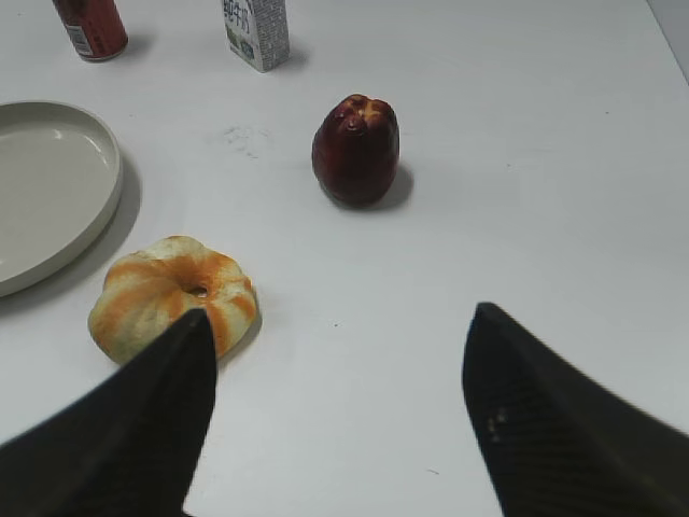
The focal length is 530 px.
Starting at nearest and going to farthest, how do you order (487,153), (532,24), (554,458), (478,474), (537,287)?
(554,458) < (478,474) < (537,287) < (487,153) < (532,24)

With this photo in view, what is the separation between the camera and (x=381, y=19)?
596 millimetres

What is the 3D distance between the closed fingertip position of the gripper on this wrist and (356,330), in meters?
0.25

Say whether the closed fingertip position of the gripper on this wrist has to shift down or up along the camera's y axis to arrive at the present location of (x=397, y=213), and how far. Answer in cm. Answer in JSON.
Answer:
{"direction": "up", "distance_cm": 4.6}

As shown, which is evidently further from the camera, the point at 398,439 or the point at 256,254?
the point at 256,254

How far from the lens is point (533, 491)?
88 millimetres

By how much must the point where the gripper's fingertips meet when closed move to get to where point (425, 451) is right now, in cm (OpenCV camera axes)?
(4.8, 10.2, 19.6)

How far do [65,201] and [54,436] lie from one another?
402 millimetres

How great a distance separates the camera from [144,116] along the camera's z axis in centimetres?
51.8

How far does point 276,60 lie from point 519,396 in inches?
19.95

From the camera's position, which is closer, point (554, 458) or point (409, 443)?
point (554, 458)

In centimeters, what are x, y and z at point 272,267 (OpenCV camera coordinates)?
(-5.7, 2.2, 40.7)

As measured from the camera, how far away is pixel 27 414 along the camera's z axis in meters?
0.34

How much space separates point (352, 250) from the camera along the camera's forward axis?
41.3cm

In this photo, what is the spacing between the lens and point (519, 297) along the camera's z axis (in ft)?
1.24

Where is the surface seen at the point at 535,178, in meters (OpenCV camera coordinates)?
(0.157, -0.051, 0.442)

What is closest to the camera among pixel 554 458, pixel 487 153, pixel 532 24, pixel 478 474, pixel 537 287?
pixel 554 458

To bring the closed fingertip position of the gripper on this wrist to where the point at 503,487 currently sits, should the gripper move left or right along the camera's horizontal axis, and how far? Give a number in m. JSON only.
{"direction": "right", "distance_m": 0.031}

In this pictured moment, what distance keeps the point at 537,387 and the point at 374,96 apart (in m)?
0.46

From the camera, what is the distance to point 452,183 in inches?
17.53

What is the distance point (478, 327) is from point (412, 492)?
0.23 metres

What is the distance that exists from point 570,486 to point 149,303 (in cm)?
29.6

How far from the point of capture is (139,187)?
460 millimetres

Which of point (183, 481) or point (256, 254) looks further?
point (256, 254)

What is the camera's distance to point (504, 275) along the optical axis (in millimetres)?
390

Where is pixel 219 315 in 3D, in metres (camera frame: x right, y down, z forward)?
(-0.081, 0.048, 0.336)

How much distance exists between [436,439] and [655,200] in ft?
0.86
